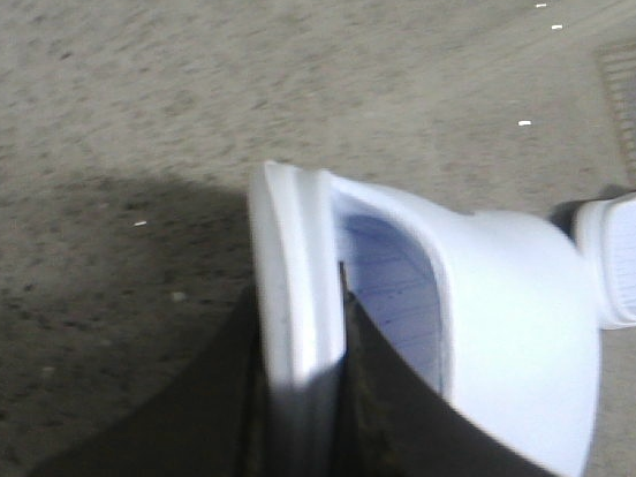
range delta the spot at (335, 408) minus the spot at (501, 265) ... -67mm
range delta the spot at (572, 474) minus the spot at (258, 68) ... -52mm
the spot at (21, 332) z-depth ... 150mm
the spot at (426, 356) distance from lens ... 148mm
